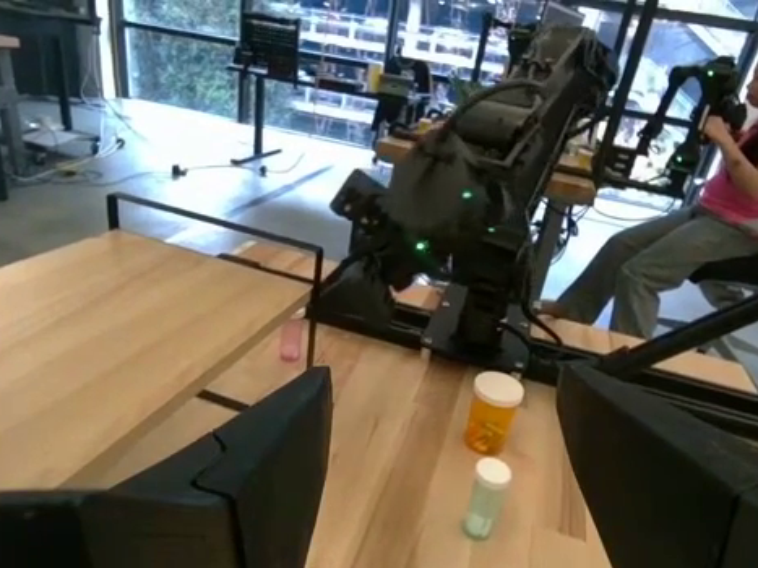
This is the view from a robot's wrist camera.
- Estimate the straight-line distance from the gripper tips to the white cap at (497,388). Give it in centimetres. A rough figure will do. Say it as you would aloud.
- thirty-eight centimetres
- side-to-side offset of the black frame rail at (116,197) from fingertips
Give it in centimetres. A rough figure will do. Say it as you would aloud.
- twenty-five centimetres left
- How far should I advance the hand so its fingertips are level with the black frame rail at (116,197)? Give it in centimetres. A rough figure will do. Say it as you would aloud.
- thirty-five centimetres
